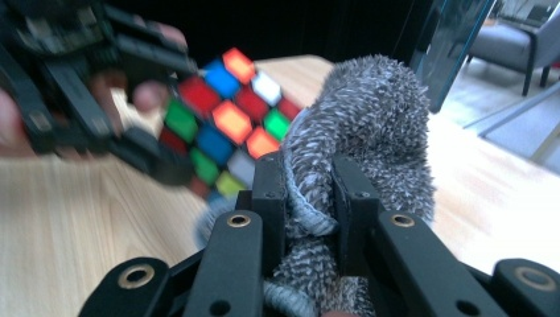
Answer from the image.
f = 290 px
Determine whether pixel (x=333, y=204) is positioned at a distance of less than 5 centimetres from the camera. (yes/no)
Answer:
No.
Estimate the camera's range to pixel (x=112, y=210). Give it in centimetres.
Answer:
About 24.5 centimetres.
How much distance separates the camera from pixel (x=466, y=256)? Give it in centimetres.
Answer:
About 24.6 centimetres.
